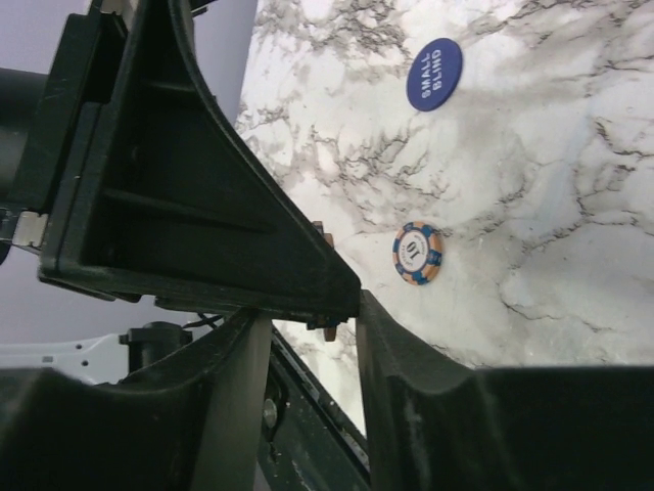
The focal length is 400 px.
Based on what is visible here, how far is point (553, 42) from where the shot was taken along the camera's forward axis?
0.20m

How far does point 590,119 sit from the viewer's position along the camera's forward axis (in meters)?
0.19

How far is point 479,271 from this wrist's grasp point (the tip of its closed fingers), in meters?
0.13

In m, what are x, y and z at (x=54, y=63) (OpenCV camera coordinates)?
(-0.082, -0.054, 0.118)

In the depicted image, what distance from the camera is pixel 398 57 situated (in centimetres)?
30.7

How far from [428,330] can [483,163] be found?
0.11 metres

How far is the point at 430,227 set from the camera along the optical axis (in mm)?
264

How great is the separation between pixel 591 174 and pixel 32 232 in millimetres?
218

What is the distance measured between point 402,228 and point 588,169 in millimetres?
123

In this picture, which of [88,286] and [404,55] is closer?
[88,286]

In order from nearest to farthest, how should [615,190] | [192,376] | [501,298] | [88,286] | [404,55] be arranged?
1. [192,376]
2. [88,286]
3. [615,190]
4. [501,298]
5. [404,55]

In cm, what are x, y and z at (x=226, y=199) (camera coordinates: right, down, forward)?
(-3.1, -1.4, 12.2)

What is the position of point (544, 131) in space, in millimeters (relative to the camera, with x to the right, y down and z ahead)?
(111, -60, 206)

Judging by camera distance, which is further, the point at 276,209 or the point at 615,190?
the point at 615,190

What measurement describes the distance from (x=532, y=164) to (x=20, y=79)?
0.731 ft

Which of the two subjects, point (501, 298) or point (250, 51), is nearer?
point (501, 298)

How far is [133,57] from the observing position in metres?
0.11

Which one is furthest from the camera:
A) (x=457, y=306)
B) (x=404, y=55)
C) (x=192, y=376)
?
(x=404, y=55)

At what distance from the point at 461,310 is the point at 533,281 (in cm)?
4.9

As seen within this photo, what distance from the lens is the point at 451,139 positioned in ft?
0.84

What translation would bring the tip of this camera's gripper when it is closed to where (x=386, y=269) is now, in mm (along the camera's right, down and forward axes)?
(49, -3, 153)

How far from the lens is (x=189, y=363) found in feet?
0.27

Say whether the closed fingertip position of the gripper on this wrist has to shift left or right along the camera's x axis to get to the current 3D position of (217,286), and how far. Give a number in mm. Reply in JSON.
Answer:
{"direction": "left", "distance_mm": 26}

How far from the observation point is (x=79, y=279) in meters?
0.10

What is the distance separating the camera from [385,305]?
11.82 inches

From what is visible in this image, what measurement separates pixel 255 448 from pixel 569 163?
190mm

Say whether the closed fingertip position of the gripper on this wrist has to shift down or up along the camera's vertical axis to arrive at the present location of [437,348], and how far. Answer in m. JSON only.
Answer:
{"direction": "down", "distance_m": 0.045}
